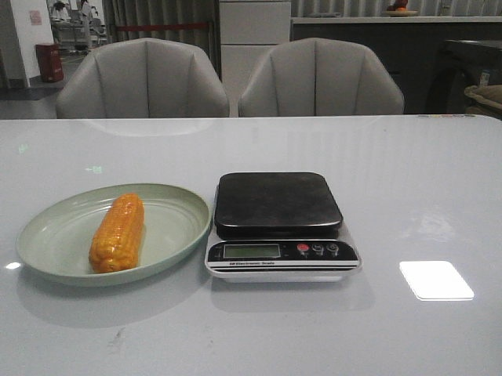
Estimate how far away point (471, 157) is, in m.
0.690
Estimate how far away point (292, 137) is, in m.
0.817
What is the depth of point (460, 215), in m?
0.496
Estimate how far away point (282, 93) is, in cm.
119.8
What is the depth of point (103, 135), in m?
0.840
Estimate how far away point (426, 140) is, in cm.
78.7
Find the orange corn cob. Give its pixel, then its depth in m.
(117, 241), 0.351 m
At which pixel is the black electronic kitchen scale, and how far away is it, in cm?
(276, 226), 39.4 cm
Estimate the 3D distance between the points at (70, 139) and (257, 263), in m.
0.635
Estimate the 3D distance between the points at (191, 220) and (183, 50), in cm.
89.1
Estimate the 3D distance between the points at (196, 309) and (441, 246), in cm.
27.8
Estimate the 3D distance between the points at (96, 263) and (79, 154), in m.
0.443
